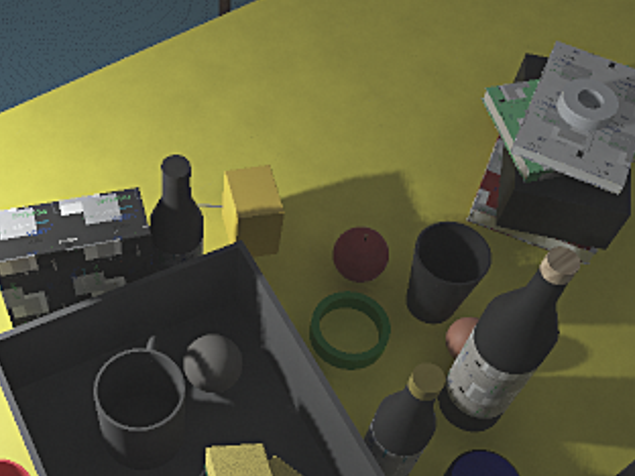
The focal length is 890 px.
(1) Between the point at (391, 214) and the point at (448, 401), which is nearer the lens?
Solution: The point at (448, 401), it seems.
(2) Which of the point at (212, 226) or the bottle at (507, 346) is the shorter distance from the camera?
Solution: Going with the bottle at (507, 346).
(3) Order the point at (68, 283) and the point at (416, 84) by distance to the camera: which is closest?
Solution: The point at (68, 283) is nearer.
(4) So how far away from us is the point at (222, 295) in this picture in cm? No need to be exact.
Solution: Approximately 106 cm.
